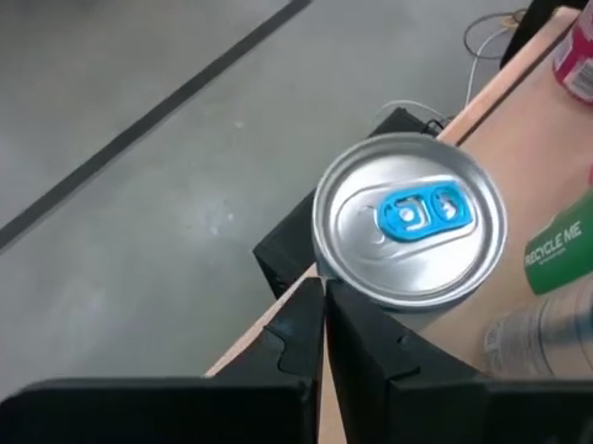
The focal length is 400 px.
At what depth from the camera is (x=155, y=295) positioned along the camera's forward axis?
1.248 m

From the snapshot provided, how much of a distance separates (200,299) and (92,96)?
973 mm

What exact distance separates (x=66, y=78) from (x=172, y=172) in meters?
0.697

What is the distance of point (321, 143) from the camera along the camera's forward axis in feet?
4.634

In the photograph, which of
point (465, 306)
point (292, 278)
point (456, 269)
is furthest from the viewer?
point (292, 278)

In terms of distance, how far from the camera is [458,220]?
0.348 feet

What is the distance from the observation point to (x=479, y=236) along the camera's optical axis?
0.106 meters

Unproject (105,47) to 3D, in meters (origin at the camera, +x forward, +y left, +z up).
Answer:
(1.675, 0.812, 0.743)

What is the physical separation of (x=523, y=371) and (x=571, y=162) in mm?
158

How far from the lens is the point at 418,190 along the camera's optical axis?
0.109 m

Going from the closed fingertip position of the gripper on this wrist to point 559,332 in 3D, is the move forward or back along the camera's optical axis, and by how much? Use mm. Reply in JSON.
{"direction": "forward", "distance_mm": 26}

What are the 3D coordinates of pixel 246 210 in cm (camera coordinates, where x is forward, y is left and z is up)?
(133.5, 16.8, 3.9)

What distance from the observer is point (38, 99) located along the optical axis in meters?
1.602

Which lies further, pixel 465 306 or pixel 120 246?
pixel 120 246

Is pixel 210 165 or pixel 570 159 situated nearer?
pixel 570 159

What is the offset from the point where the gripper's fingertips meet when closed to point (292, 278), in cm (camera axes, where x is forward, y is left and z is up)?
(61.3, 1.6, -8.1)

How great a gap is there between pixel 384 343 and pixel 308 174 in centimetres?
131.4

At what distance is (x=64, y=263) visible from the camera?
131.3 cm

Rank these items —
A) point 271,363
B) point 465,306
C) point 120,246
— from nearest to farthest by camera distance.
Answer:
1. point 271,363
2. point 465,306
3. point 120,246

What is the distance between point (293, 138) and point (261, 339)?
1.394 m

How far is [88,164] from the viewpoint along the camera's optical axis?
1457 mm

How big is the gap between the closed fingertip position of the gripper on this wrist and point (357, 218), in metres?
0.023

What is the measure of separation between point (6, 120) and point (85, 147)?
1.326 feet

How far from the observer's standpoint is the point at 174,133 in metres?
1.477

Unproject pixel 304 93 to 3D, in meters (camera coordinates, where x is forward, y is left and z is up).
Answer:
(1.500, -0.029, 0.482)

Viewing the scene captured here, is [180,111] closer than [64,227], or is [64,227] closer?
[64,227]

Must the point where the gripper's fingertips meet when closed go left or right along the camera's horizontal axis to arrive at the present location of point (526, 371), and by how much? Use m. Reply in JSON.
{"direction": "right", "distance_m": 0.084}
